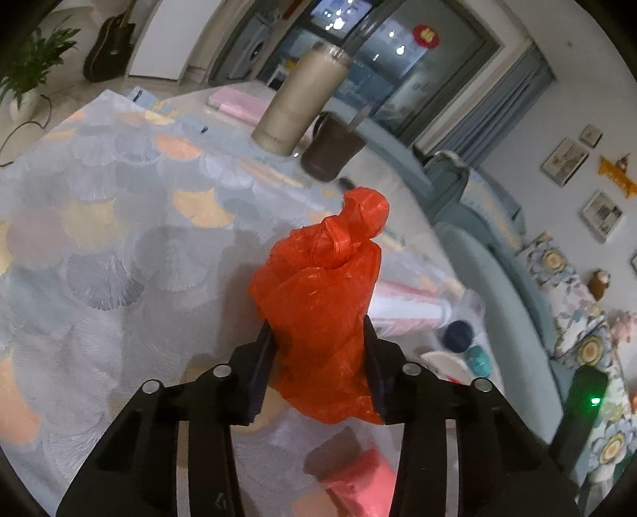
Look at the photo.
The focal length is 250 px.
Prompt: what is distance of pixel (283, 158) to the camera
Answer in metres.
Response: 0.342

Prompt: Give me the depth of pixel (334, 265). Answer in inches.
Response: 4.5

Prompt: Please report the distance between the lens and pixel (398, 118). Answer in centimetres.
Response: 200.1

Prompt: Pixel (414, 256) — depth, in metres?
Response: 0.402

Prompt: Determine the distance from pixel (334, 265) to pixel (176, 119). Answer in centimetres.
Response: 31.0

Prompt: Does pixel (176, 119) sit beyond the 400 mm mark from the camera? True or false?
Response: false

